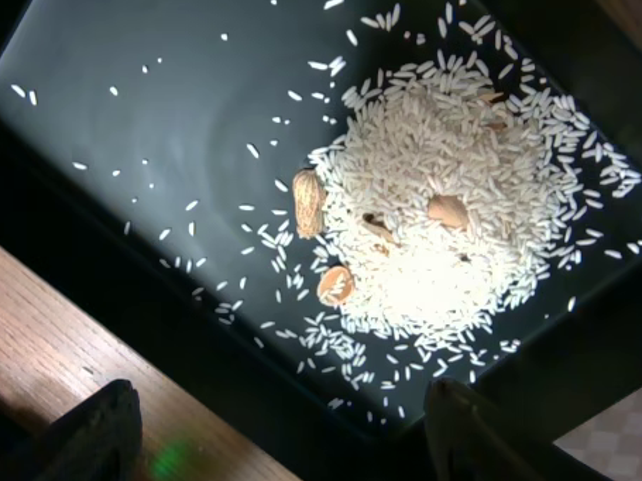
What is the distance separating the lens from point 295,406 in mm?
216

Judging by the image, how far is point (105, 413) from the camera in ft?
0.26

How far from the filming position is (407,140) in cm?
17.7

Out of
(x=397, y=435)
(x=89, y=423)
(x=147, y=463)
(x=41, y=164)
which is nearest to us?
(x=89, y=423)

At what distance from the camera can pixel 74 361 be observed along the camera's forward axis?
22.7cm

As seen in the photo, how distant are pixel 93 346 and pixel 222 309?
0.07 m

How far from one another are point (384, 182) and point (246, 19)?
0.08m

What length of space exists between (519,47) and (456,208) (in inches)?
2.38

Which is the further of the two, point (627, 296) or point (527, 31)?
point (627, 296)

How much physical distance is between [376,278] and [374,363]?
0.04 metres

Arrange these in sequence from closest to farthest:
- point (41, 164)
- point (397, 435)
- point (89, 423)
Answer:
point (89, 423) < point (41, 164) < point (397, 435)

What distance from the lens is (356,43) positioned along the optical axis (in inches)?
6.65

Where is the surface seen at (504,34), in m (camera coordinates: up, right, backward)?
(0.073, 0.064, -0.167)

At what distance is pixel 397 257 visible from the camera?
191 millimetres

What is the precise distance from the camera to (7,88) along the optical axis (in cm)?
17.7

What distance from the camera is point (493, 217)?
18.2cm

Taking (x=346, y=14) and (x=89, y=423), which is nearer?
(x=89, y=423)

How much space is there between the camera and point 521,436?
0.07 metres

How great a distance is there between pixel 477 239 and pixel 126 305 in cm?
14.3

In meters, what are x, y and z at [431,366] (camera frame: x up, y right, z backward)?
(-0.058, 0.050, -0.216)

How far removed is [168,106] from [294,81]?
51mm

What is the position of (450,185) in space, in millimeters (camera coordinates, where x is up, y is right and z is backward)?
(21, 48, -178)

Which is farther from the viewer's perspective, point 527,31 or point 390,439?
point 390,439
